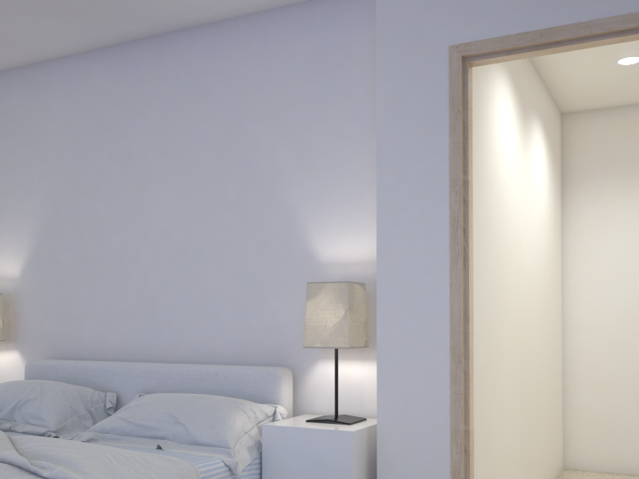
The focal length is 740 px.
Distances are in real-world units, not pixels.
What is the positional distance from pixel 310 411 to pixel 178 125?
5.21 feet

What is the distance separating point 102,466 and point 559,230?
3.83 meters

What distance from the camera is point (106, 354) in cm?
385

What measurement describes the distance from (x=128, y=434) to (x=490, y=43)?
2.12m

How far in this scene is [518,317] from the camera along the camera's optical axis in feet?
12.5

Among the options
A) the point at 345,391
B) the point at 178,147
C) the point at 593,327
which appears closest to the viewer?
the point at 345,391

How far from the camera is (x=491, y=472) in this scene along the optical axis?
10.4ft

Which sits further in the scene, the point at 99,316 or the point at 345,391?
the point at 99,316

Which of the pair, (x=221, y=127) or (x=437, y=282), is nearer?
(x=437, y=282)

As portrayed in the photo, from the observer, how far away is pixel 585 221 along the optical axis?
5280 millimetres

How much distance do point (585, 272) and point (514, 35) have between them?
113 inches

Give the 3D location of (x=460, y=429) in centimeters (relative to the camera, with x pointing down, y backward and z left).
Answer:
(70, -271, -52)

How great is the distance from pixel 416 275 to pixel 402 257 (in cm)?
9

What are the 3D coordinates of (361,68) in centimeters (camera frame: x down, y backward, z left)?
(-75, -338, -18)

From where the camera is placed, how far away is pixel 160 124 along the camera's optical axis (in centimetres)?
384

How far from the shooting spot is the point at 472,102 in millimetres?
3094

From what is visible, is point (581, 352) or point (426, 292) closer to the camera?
point (426, 292)

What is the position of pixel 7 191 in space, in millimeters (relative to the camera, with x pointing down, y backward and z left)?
(-284, -4287, 1824)

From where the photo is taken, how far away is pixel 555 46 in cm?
275

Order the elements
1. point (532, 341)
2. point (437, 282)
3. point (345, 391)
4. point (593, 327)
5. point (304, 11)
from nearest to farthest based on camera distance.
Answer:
point (437, 282) < point (345, 391) < point (304, 11) < point (532, 341) < point (593, 327)

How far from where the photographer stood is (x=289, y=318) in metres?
3.40

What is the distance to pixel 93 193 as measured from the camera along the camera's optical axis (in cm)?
400

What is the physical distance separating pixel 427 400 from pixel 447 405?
78 mm
